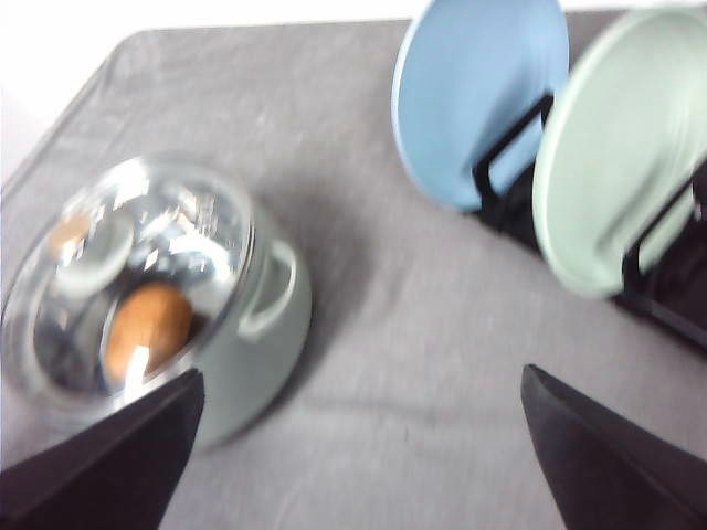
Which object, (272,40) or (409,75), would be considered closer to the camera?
(409,75)

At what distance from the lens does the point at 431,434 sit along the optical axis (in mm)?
409

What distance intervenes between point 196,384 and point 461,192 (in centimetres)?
39.1

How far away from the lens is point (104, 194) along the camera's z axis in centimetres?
47.5

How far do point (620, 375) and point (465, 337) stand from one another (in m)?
0.123

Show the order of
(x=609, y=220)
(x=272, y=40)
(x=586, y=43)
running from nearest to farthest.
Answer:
(x=609, y=220), (x=586, y=43), (x=272, y=40)

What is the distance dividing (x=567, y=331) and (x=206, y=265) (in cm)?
35.8

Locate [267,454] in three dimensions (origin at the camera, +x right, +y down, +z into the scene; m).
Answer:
(-0.085, 0.170, 0.446)

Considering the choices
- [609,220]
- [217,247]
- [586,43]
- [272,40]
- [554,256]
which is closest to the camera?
[554,256]

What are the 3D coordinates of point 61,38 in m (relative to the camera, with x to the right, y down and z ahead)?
(-0.610, -0.456, 1.011)

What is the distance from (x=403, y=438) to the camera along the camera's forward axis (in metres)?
0.414

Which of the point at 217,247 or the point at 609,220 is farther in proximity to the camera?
the point at 217,247

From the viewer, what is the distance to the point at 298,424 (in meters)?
0.451

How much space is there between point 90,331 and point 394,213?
1.090ft

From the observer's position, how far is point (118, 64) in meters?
0.918

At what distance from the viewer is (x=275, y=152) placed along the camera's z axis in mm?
654

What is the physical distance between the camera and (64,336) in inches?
18.61

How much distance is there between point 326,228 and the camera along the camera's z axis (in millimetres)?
562

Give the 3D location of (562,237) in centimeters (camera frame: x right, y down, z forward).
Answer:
(14.2, -1.8, 35.7)

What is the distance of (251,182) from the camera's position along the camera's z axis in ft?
2.098

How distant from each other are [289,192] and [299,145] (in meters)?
0.078

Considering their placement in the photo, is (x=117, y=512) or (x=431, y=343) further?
(x=431, y=343)

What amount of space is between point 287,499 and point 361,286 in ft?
0.671
